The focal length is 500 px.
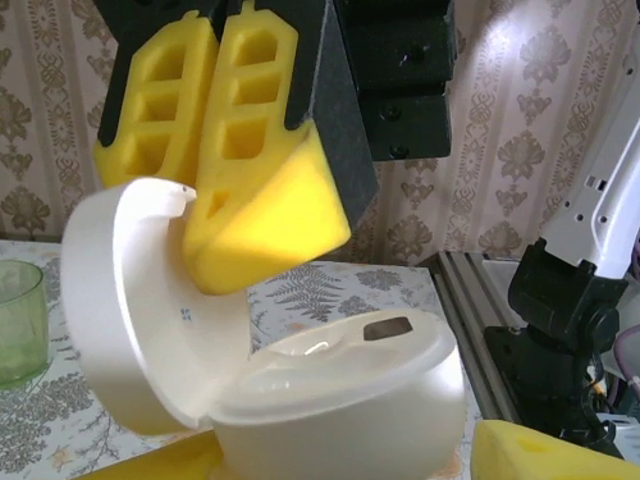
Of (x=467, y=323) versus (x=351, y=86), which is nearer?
(x=351, y=86)

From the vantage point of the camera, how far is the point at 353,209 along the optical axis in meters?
0.12

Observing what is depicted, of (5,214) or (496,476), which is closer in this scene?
(496,476)

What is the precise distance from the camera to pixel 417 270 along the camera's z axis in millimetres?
699

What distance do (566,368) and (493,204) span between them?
349mm

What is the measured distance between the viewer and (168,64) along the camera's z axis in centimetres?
12.6

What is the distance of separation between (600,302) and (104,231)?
0.41m

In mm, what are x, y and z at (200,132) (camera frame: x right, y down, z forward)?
(-26, -24, 114)

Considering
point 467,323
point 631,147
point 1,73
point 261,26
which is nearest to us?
point 261,26

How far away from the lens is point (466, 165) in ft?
2.32

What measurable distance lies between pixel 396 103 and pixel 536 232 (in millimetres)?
669

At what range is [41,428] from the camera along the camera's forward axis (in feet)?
1.33

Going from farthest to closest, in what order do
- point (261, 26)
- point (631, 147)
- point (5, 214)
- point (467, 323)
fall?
point (5, 214) > point (467, 323) > point (631, 147) > point (261, 26)

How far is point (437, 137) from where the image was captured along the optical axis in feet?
0.52

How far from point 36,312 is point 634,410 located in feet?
1.84

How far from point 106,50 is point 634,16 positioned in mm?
672

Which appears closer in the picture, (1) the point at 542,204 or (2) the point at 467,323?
(2) the point at 467,323

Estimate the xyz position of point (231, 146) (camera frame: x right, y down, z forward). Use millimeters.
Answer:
(-19, -20, 109)

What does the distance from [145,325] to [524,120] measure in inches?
27.59

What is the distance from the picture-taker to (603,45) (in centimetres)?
63.9

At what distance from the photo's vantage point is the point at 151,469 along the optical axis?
0.245ft

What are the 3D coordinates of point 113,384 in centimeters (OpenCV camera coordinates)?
(-3.0, 2.1, 7.3)

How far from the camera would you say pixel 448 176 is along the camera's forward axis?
714 millimetres
